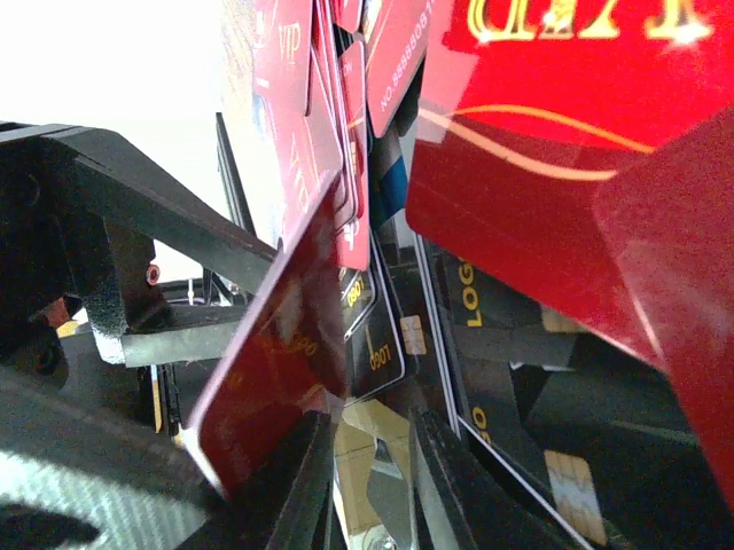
1. Work out how far the surface at [54, 190] is from the camera's viewpoint. Use a full sentence.
Looking through the camera, the surface at [54, 190] is about 0.110 meters away.
2. Need to know the nearer one: the surface at [403, 293] or the surface at [391, 519]. Use a full sentence.
Weighing the surface at [403, 293] against the surface at [391, 519] for camera distance, the nearer is the surface at [403, 293].
3. camera distance: the surface at [288, 130] less than the surface at [157, 360]?
Nope
4. does the surface at [401, 298] sit further than 0.04 meters away from the lens
Yep
5. how far is it the surface at [372, 204] to the surface at [391, 519]
Use a full sentence.
The surface at [372, 204] and the surface at [391, 519] are 0.087 meters apart.
6. What depth does the camera see the surface at [372, 204] at? Use a full sentence.
The estimated depth of the surface at [372, 204] from the camera is 0.106 meters.
7. If you stretched a string from the surface at [401, 298] straight to the surface at [54, 190], how long would it be? Use a full sentence.
The actual distance between the surface at [401, 298] and the surface at [54, 190] is close to 0.090 meters.
